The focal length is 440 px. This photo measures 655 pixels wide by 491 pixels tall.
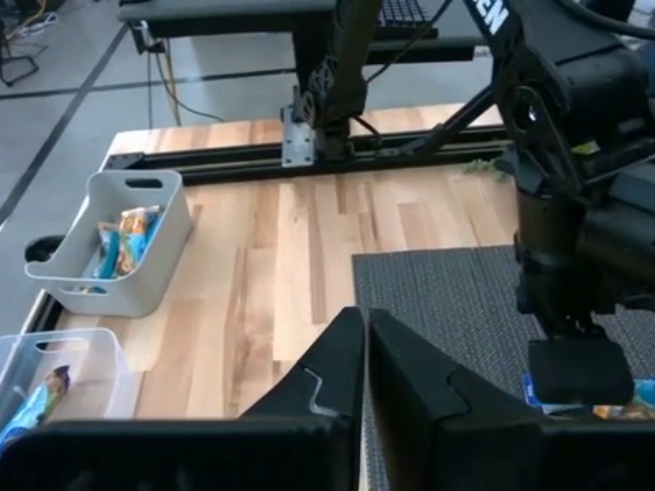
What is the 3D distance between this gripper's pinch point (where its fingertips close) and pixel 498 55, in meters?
0.246

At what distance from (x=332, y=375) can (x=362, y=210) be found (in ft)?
1.901

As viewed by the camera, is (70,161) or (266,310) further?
(70,161)

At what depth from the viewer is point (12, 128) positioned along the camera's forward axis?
8.347ft

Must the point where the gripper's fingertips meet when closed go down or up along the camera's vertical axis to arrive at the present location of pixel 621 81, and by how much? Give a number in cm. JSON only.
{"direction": "up", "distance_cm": 11.3}

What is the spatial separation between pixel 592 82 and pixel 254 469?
0.283 metres

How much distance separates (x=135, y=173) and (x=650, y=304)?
60.3 centimetres

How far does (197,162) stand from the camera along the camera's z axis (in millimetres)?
741

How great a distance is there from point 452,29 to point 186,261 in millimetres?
710

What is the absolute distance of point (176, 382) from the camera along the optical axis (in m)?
0.476

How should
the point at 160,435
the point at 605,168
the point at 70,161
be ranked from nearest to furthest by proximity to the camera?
1. the point at 160,435
2. the point at 605,168
3. the point at 70,161

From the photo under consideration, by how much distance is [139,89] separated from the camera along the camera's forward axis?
275.8 centimetres

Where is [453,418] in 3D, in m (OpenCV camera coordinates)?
(0.016, 0.023, 0.057)

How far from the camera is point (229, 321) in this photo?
526 mm

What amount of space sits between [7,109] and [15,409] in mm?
2973

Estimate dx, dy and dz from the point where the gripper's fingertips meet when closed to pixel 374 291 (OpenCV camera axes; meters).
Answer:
(0.048, 0.036, 0.432)

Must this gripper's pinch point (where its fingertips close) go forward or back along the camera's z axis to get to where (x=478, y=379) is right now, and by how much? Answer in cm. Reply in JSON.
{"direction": "back", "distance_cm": 4.0}

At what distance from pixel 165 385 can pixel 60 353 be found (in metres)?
0.141

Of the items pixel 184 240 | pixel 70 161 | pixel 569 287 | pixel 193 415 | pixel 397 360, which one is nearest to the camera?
pixel 397 360

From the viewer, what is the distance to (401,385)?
7.2cm

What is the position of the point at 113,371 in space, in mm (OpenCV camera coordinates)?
(-238, 141, 486)

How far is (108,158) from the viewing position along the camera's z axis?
75.2 cm

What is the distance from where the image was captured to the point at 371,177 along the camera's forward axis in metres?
0.693

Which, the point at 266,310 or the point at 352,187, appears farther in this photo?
the point at 352,187

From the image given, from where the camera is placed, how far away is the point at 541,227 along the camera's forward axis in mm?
301

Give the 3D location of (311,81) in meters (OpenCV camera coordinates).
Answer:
(-0.022, -0.227, 0.610)
